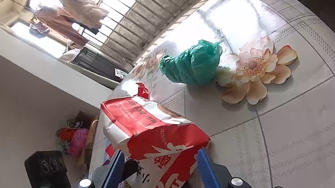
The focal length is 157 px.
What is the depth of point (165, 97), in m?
0.278
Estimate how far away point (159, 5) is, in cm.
184.2
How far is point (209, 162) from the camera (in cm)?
9.4
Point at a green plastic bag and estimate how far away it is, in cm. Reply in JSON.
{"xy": [191, 63], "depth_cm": 19.4}
